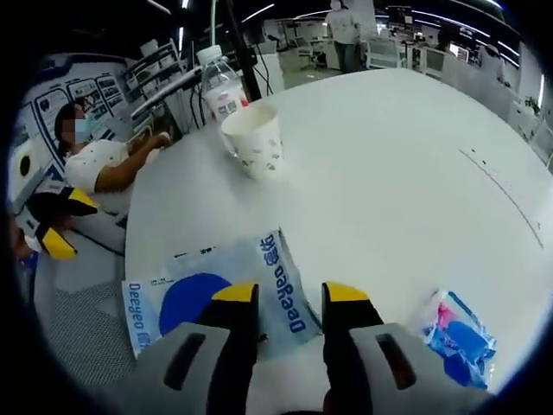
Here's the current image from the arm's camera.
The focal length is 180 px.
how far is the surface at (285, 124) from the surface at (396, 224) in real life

25.4 centimeters.

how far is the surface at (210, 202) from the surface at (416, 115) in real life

42.5 centimeters.

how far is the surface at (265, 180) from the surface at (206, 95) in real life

14.3 centimeters.

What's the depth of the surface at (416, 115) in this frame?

28.2 centimeters.

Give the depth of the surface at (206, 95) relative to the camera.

19.5 centimeters.

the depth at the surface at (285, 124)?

31.7 centimeters.

